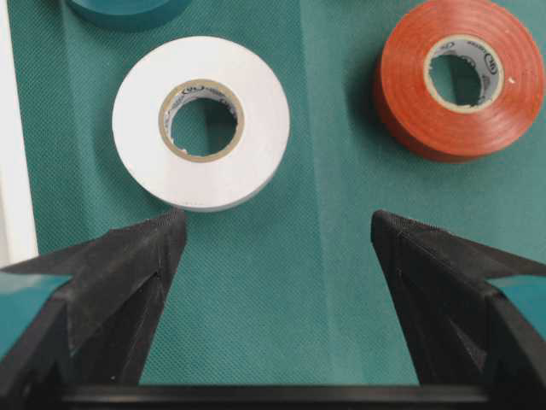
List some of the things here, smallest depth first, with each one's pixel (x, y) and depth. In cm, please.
white tape roll: [177, 73]; 23.4 cm
red tape roll: [508, 62]; 24.0 cm

